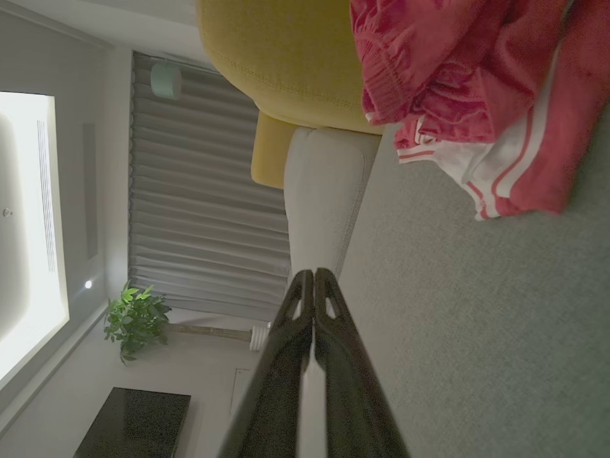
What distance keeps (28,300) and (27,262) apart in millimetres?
354

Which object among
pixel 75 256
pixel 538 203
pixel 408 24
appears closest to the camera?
pixel 538 203

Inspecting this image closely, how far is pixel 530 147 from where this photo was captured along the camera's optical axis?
0.503 feet

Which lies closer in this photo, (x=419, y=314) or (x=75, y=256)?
(x=419, y=314)

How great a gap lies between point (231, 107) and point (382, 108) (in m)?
3.810

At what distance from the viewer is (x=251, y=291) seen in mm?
4377

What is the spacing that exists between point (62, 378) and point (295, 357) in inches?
153.33

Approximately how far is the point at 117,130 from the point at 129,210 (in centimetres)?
94.0

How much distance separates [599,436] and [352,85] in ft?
1.691

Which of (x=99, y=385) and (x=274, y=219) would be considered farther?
(x=274, y=219)

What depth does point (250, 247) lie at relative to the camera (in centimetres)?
417.6

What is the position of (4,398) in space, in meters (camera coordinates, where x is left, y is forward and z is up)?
(2.543, 2.459, -1.421)

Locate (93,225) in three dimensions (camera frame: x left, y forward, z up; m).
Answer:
(2.529, 3.760, 0.040)

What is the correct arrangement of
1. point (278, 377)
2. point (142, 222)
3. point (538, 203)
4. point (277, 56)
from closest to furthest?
point (278, 377) < point (538, 203) < point (277, 56) < point (142, 222)

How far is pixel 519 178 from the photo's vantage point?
0.485 ft

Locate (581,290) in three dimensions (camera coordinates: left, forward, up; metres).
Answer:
(-0.116, 0.125, -0.026)

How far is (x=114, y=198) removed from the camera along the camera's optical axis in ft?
12.563

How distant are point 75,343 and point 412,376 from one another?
414.8 cm

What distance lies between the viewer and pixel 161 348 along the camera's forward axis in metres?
3.493

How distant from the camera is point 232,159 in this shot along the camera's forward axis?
382.6 centimetres

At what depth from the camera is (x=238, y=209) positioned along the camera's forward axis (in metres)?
4.014

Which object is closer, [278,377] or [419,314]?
[278,377]

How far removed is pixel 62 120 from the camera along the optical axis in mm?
2941
